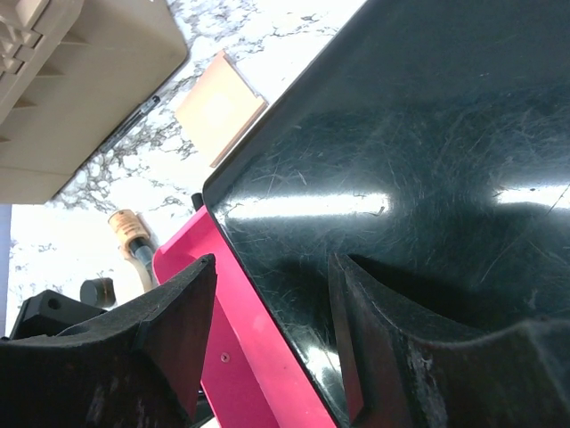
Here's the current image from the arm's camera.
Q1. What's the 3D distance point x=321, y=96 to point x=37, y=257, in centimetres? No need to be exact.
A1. It's about 71 centimetres.

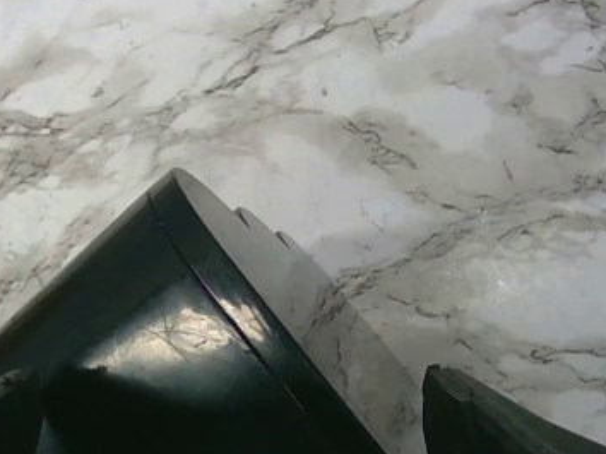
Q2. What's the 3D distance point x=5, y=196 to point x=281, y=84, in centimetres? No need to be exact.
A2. It's about 17 centimetres.

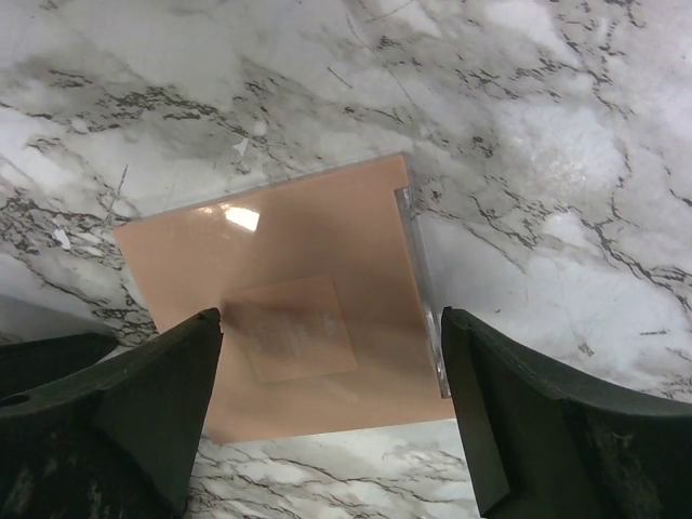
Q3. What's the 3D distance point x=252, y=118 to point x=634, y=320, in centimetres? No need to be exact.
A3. It's about 15 centimetres.

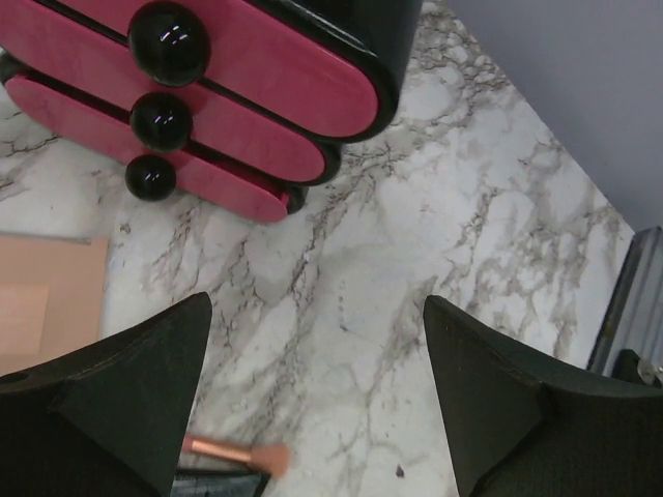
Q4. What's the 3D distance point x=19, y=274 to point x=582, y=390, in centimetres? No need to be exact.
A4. It's about 28 centimetres.

